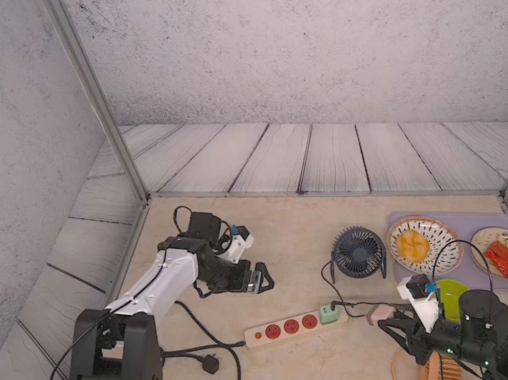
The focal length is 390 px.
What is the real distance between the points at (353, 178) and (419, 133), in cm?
24.1
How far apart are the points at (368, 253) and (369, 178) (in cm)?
34.8
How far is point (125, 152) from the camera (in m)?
1.124
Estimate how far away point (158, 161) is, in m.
1.175
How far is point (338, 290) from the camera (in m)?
1.007
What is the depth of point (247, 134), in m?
1.109
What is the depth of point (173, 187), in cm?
126.1
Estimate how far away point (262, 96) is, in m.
1.017
